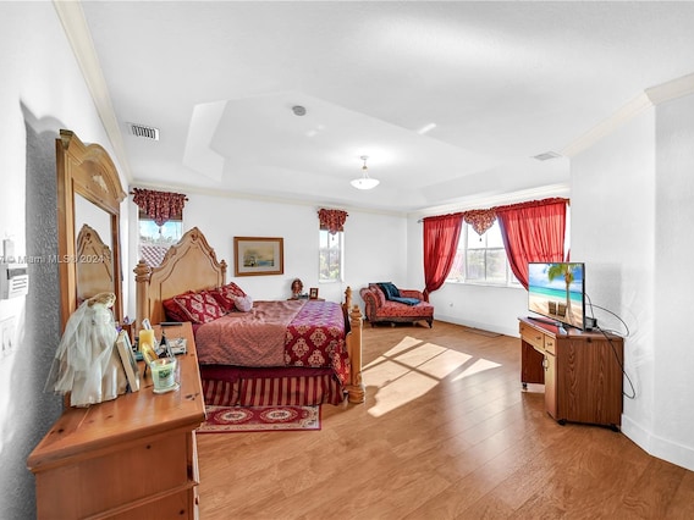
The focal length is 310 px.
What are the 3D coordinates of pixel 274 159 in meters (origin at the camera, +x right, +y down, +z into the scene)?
(-0.94, -1.29, 3.99)

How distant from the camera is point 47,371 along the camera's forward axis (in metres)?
1.14

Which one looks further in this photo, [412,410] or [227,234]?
[227,234]

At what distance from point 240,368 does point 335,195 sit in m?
3.34

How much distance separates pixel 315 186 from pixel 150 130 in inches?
106

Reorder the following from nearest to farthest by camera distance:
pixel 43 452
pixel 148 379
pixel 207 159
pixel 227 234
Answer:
pixel 43 452
pixel 148 379
pixel 207 159
pixel 227 234

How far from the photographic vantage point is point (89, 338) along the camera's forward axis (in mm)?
1093

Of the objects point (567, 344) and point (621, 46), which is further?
point (567, 344)

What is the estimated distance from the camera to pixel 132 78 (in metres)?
1.85

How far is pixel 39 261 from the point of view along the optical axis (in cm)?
109

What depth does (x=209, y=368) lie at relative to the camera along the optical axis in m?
2.76

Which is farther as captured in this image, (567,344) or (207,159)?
(207,159)

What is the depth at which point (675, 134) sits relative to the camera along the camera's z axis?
2044 mm

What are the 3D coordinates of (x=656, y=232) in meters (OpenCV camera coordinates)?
(2.03, -0.18, 2.11)

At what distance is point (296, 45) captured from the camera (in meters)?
1.59

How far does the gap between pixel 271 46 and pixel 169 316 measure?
100 inches

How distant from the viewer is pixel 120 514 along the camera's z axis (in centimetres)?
96

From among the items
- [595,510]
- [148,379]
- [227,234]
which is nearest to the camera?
[148,379]

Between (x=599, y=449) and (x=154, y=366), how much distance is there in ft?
9.18

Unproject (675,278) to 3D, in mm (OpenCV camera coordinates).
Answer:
(2096, 122, 2064)

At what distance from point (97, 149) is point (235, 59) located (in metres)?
0.85

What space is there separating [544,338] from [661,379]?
2.32 feet

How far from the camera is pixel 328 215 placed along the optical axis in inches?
225
